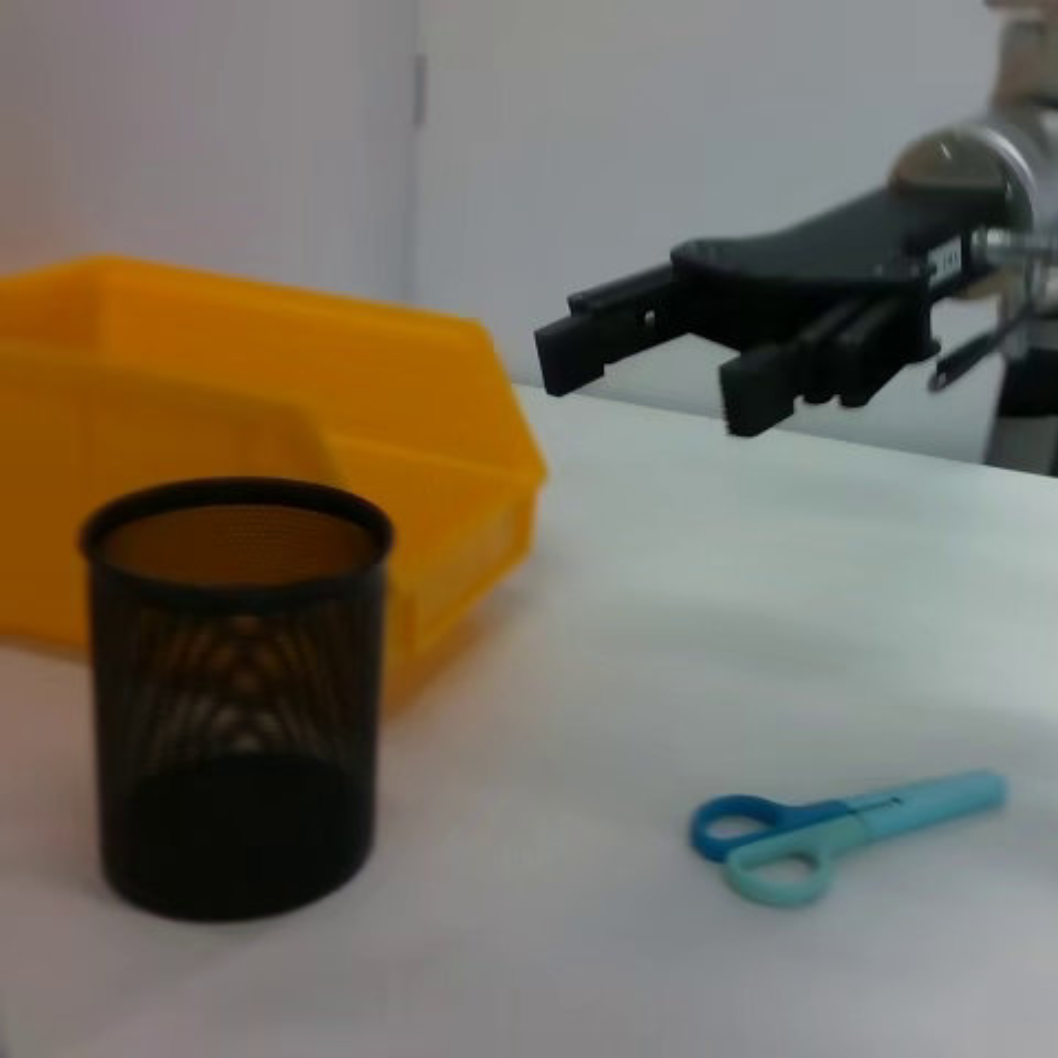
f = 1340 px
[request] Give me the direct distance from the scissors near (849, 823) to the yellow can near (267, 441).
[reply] 230 mm
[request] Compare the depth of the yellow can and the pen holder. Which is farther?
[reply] the yellow can
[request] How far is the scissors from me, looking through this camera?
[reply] 442 mm
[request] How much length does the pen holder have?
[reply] 129 mm
